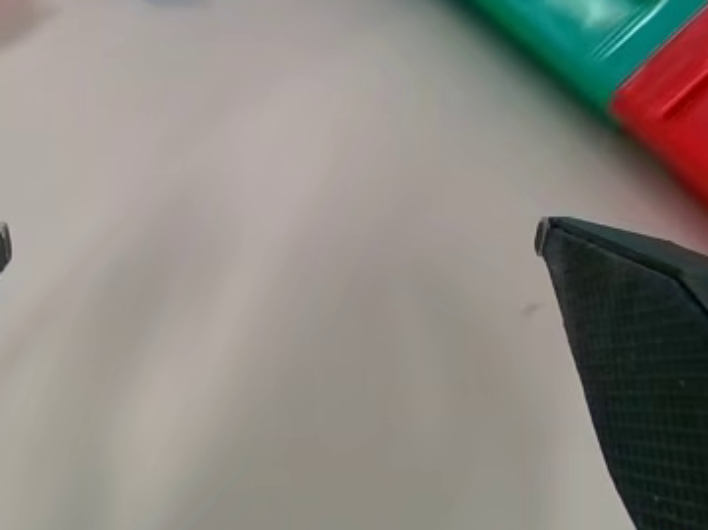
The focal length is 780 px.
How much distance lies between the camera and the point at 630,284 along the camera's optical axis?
0.290 ft

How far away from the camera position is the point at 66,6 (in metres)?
0.275

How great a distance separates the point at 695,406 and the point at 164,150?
0.583ft

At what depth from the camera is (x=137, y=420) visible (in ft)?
0.534

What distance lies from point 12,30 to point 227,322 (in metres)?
0.153

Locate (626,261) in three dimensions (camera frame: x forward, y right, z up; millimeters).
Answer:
(89, 29, 1)

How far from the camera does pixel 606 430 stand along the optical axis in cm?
9.5

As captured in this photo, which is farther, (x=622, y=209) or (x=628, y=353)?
(x=622, y=209)

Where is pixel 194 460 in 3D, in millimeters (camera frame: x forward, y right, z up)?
(159, -33, -39)

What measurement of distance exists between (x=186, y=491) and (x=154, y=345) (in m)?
0.037

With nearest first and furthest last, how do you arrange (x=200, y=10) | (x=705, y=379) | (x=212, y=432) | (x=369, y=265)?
(x=705, y=379) → (x=212, y=432) → (x=369, y=265) → (x=200, y=10)

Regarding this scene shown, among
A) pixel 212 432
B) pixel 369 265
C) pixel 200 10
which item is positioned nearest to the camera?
pixel 212 432

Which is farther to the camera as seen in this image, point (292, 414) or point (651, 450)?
point (292, 414)

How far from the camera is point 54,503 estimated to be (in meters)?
0.147

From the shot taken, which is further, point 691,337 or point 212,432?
point 212,432

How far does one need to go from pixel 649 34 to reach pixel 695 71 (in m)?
0.019

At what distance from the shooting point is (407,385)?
0.181 m

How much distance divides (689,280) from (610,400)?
0.063ft

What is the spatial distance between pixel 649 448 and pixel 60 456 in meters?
0.114

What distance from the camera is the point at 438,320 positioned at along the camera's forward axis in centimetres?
19.5

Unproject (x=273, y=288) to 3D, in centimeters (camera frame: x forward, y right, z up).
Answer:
(19.5, -2.1, -0.6)

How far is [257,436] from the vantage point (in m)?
0.165

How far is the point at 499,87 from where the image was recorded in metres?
0.268
